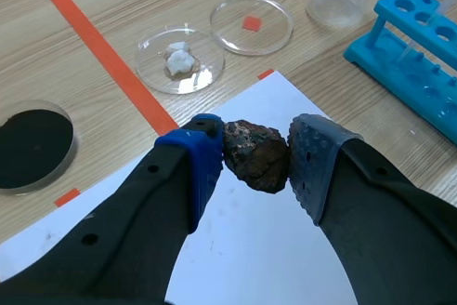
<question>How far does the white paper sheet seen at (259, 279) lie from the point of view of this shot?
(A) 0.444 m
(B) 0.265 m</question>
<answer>B</answer>
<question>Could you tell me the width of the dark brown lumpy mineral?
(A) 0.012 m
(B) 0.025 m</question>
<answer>B</answer>
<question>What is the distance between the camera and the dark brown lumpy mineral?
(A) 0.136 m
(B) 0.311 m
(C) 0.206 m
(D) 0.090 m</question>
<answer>A</answer>
